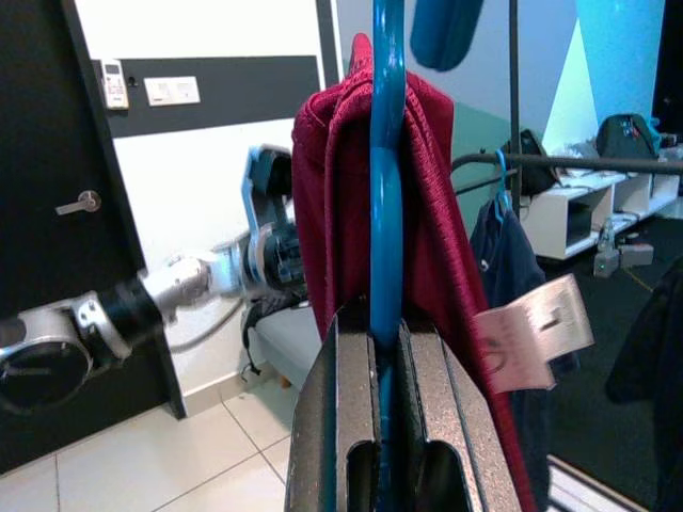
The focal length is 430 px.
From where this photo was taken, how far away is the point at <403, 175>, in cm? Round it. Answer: 9 centimetres
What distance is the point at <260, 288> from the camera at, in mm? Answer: 370 millimetres
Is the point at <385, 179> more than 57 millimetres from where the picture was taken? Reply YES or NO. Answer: YES
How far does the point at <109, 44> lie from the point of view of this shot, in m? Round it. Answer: 1.10 metres
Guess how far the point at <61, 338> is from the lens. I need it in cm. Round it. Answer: 33 centimetres
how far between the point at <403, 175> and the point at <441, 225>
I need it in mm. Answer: 13 millimetres
